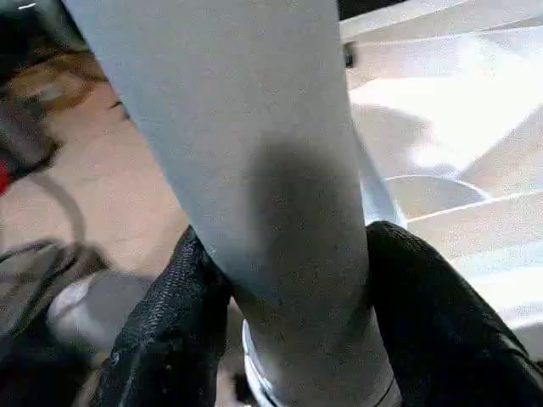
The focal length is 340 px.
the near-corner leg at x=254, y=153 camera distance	6 centimetres
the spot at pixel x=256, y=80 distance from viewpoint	5 centimetres
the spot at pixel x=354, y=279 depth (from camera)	8 centimetres
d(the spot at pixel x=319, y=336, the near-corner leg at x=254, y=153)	5 centimetres
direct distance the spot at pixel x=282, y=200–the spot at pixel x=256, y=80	2 centimetres
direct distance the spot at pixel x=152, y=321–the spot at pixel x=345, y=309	5 centimetres
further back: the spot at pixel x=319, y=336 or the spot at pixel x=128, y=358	the spot at pixel x=319, y=336
